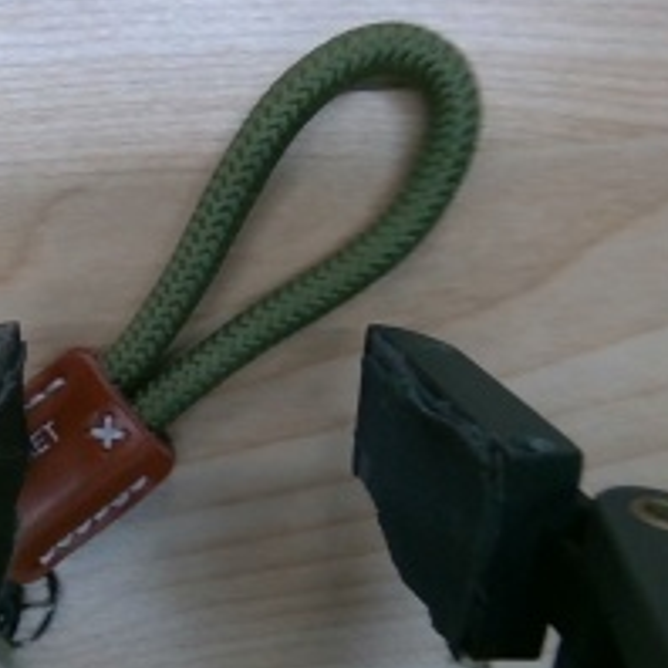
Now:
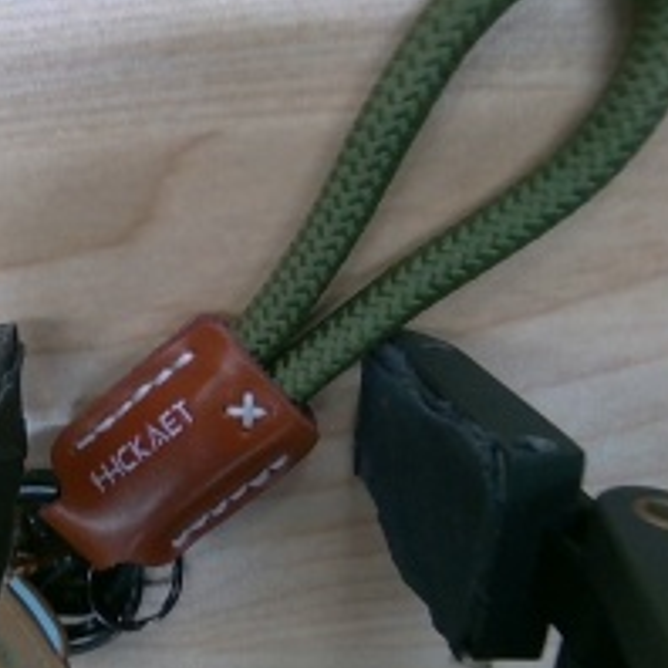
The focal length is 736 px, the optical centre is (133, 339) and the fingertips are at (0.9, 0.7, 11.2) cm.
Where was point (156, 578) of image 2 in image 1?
[38, 598]
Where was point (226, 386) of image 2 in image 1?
[90, 410]
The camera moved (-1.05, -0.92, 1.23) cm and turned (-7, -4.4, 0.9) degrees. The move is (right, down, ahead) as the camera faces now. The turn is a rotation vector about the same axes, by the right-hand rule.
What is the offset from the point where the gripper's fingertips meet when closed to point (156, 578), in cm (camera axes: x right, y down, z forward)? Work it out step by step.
Same point in image 1: (38, 598)
Lens distortion: small
With the camera's turn undone = (38, 598) rotated by (7, 4.4, -0.9) degrees = (101, 500)
Parallax in y = 500 - 578 = -78 px
Pixels from centre = 500 - 339 = 161 px
Depth = (focal length * move down - pixels from centre * move ahead) / parallax = (736 * (-0.92) - 161 * 1.23) / (-78) = (-677.12 - 198.03) / (-78) = -875.15 / (-78) = 11.2 cm
Right of the camera = (x - centre x) * depth / focal length = (156 - 133) * 11.2 / 736 = 0.3 cm
Down from the camera = (y - centre y) * depth / focal length = (578 - 339) * 11.2 / 736 = 3.6 cm
Offset = (right, down, depth) - fingertips = (0.3, 3.6, 11.2) - (0.9, 0.7, 11.2) = (-0.6, 2.9, 0.0) cm
Is that point where the fingertips would close? no
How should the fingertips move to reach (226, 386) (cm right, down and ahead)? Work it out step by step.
Same point in image 1: (90, 410)
Lens distortion: small
With the camera's turn undone = (90, 410) rotated by (7, 4.4, -0.9) degrees = (147, 320)
Parallax in x = 147 - 226 = -79 px
Pixels from centre = 147 - 133 = 14 px
Depth = (focal length * move right - pixels from centre * move ahead) / parallax = (736 * (-1.05) - 14 * 1.23) / (-79) = (-772.8 - 17.22) / (-79) = -790.02 / (-79) = 10.0 cm
Right of the camera = (x - centre x) * depth / focal length = (226 - 133) * 10.0 / 736 = 1.3 cm
Down from the camera = (y - centre y) * depth / focal length = (386 - 339) * 10.0 / 736 = 0.6 cm
Offset = (right, down, depth) - fingertips = (1.3, 0.6, 10.0) - (0.9, 0.7, 11.2) = (0.4, -0.1, -1.2) cm
Is that point where the fingertips would close? yes
